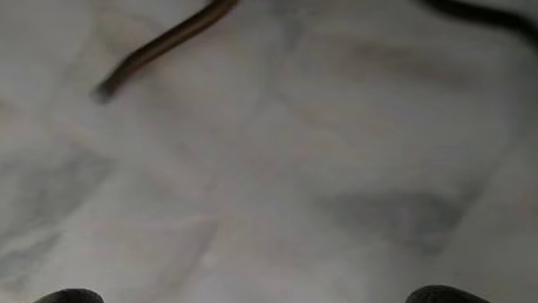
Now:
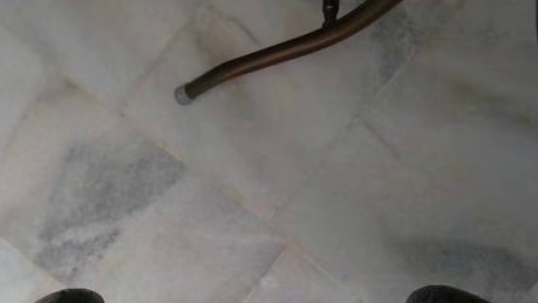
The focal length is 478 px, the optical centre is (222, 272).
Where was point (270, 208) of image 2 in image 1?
[199, 189]
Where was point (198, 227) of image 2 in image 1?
[133, 217]
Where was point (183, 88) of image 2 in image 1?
[100, 87]
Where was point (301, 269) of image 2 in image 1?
[237, 242]
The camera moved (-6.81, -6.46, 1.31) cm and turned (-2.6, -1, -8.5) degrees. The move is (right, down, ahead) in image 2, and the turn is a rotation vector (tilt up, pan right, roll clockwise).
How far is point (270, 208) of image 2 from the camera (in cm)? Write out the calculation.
Same point in image 1: (199, 189)
Lens distortion: small
Without the rotation = (199, 189) rotated by (2.6, 1, 8.5) degrees = (221, 165)
Shift in x = 221 - 270 = -49 px
Pixels from centre = 221 - 222 = -1 px
Depth = (focal length · move right - pixels from centre · move ahead) / shift = (478 · (-6.81) - (-1) · 1.31) / (-49) = (-3255.18 - (-1.31)) / (-49) = -3253.87 / (-49) = 66.4 cm
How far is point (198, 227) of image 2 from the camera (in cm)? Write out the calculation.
Same point in image 1: (133, 217)
Lens distortion: small
Without the rotation = (133, 217) rotated by (2.6, 1, 8.5) degrees = (152, 183)
Shift in x = 152 - 198 = -46 px
Pixels from centre = 152 - 222 = -70 px
Depth = (focal length · move right - pixels from centre · move ahead) / shift = (478 · (-6.81) - (-70) · 1.31) / (-46) = (-3255.18 - (-91.7)) / (-46) = -3163.48 / (-46) = 68.8 cm
